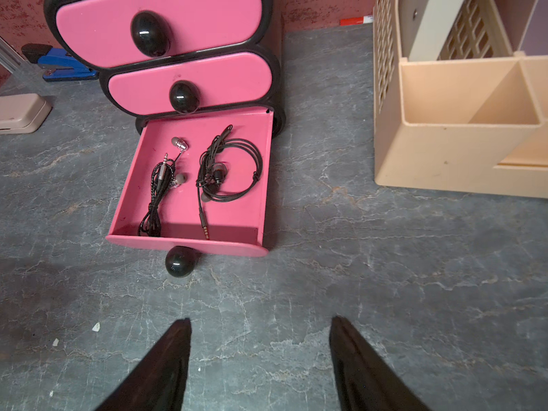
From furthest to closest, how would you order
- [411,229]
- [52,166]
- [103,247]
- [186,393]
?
1. [52,166]
2. [103,247]
3. [411,229]
4. [186,393]

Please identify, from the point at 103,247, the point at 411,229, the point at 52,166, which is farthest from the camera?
the point at 52,166

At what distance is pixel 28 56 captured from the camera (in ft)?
1.369

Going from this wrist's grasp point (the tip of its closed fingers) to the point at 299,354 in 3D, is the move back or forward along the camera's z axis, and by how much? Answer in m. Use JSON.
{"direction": "forward", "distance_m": 0.113}

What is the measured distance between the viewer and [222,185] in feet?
0.920

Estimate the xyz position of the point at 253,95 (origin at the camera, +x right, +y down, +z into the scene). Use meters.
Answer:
(-0.023, -0.110, 0.245)

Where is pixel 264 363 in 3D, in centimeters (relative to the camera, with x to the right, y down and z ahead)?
(-0.9, 13.2, 20.9)

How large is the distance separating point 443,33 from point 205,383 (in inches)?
13.12

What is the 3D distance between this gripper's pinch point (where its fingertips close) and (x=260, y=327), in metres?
0.139

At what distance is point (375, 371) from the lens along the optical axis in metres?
0.070

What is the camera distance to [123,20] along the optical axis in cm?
18.0

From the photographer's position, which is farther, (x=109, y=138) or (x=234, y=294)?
(x=109, y=138)

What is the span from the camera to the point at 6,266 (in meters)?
0.282

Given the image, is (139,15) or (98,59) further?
(98,59)

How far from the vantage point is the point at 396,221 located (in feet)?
0.812

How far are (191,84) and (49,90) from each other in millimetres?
468

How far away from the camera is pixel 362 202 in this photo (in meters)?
0.261

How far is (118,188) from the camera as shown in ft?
1.030

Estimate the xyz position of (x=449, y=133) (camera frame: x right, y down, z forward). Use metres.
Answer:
(0.129, -0.050, 0.182)

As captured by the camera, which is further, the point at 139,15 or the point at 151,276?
the point at 151,276

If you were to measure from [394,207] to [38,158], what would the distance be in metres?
0.546

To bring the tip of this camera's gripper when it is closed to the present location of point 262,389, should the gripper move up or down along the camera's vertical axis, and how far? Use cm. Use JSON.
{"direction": "down", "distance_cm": 9.9}

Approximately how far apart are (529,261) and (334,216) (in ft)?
0.537

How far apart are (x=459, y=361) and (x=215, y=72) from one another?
0.312 meters

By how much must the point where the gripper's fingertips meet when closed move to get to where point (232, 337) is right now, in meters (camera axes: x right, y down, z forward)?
(-0.034, 0.068, 0.124)

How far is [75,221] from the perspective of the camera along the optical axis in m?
0.300

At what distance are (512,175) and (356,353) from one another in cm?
23.3
